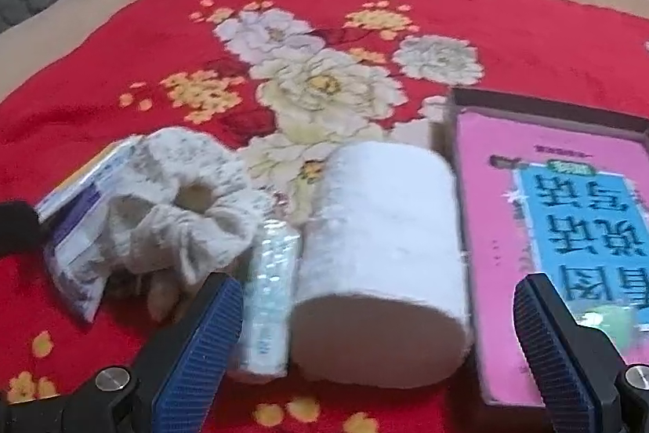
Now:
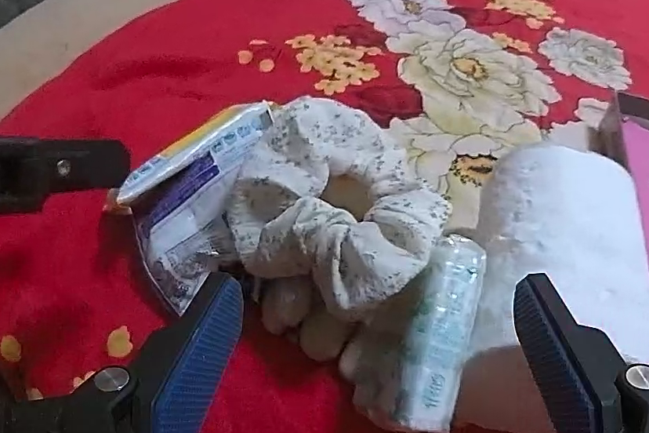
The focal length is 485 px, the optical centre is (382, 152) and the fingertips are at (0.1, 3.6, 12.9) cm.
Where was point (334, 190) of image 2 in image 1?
[186, 197]
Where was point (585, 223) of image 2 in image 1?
[384, 199]
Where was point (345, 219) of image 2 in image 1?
[189, 217]
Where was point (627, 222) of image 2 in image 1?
[434, 195]
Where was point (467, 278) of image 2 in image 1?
[281, 251]
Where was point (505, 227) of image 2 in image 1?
[319, 210]
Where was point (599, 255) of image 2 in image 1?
[393, 222]
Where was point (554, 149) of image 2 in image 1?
[364, 144]
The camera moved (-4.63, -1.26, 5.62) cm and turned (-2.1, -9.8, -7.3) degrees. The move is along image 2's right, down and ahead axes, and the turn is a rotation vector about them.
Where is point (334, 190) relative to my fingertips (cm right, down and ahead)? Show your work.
In image 1: (186, 197)
Lens distortion: too large to triangulate
Estimated depth ≈ 22.3 cm
Right of the camera = (x − centre x) × depth / focal length = (334 − 382) × 22.3 / 485 = -2.2 cm
Down from the camera = (y − centre y) × depth / focal length = (190 − 152) × 22.3 / 485 = 1.7 cm
From the fingertips = (right, down, depth) − fingertips = (-2.2, 1.7, 22.3) − (0.1, 3.6, 12.9) = (-2.3, -1.9, 9.4) cm
Between the fingers? no
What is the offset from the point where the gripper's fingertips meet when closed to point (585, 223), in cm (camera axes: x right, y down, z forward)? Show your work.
In image 1: (384, 199)
Lens distortion: too large to triangulate
Estimated depth ≈ 19.5 cm
Right of the camera ≈ 8.8 cm
Down from the camera ≈ 3.1 cm
From the fingertips = (right, down, depth) − fingertips = (8.8, 3.1, 19.5) − (0.1, 3.6, 12.9) = (8.7, -0.5, 6.6) cm
Between the fingers? no
